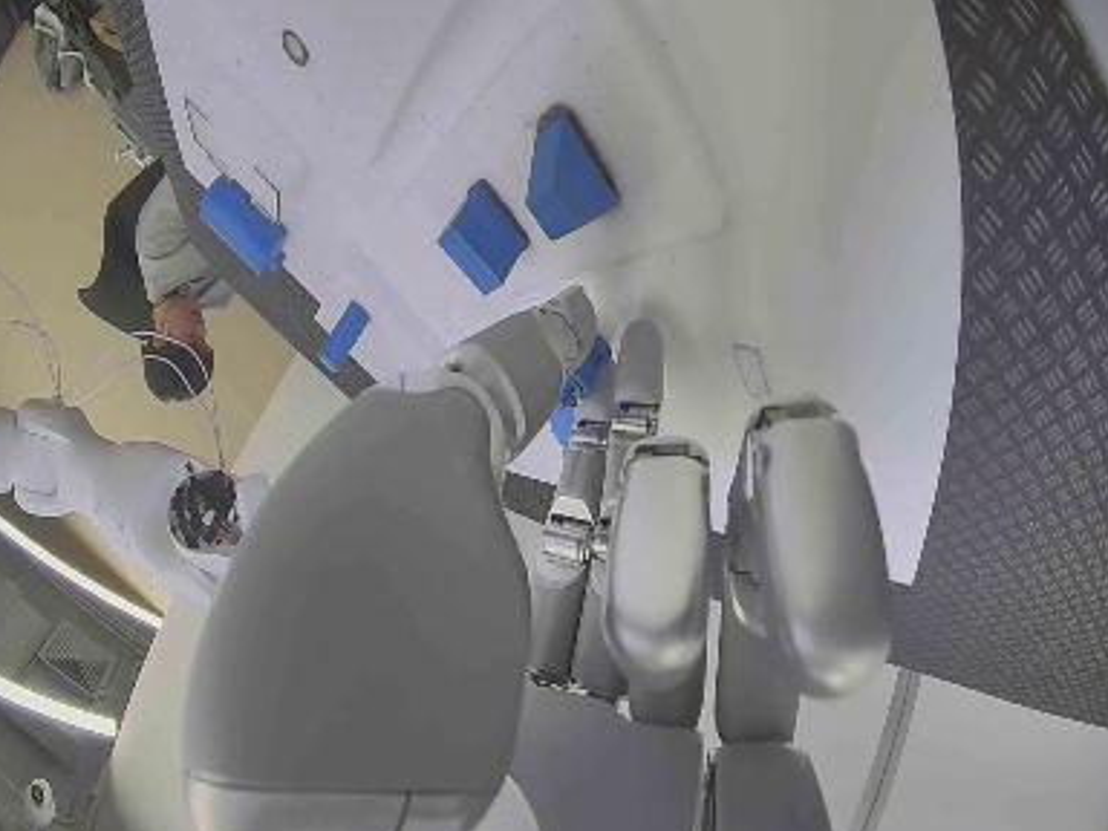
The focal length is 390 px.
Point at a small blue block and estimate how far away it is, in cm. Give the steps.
Location: (569, 188)
Endpoints: (537, 134), (586, 222)
Span in the image = √((586 − 537)² + (222 − 134)²) = 101 px
Physical span ≈ 2.1 cm
Depth = focal length × physical span ÷ span in the image = 390 × 2.1 ÷ 101 = 8.1 cm
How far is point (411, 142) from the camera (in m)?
0.115
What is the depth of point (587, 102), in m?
0.071
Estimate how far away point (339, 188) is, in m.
0.159
